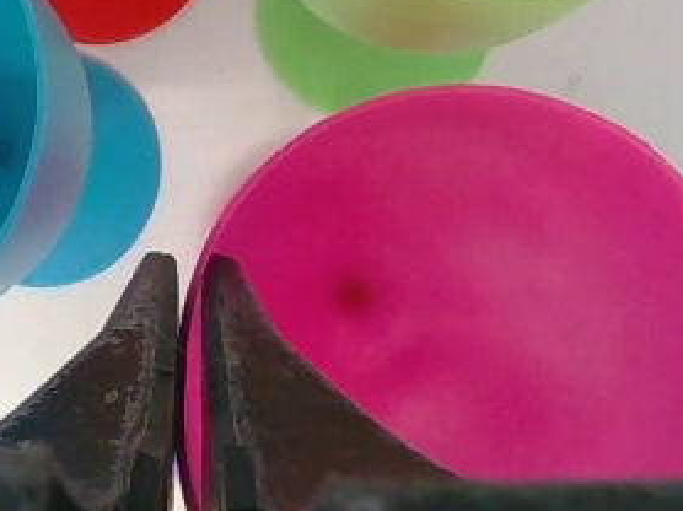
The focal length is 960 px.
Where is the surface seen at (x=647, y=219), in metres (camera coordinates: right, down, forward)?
(0.048, -0.006, 0.162)

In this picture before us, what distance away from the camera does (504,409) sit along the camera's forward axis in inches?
6.79

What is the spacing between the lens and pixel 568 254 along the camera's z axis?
0.17m

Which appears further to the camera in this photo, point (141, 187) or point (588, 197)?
point (141, 187)

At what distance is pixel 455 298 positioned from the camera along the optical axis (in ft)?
0.56

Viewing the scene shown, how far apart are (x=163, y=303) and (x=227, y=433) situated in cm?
3.7

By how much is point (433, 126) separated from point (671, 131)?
6.99 inches

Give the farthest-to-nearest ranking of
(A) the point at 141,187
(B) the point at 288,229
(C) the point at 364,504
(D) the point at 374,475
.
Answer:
(A) the point at 141,187, (B) the point at 288,229, (D) the point at 374,475, (C) the point at 364,504

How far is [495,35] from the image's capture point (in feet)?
0.56

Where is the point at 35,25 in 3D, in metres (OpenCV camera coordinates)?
(-0.044, -0.033, 0.133)

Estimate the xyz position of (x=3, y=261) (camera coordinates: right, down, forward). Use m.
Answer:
(-0.051, 0.001, 0.142)

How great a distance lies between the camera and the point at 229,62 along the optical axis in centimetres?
30.1

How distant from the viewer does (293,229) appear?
158mm

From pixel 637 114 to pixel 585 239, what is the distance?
6.18 inches

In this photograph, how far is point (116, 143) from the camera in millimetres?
295

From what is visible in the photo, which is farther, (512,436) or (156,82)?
(156,82)

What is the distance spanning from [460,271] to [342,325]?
0.073ft

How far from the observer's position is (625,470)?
0.535 ft

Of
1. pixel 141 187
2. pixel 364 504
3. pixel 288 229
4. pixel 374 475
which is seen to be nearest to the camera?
pixel 364 504

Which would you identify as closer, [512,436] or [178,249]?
[512,436]

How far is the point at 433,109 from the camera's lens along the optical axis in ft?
0.50
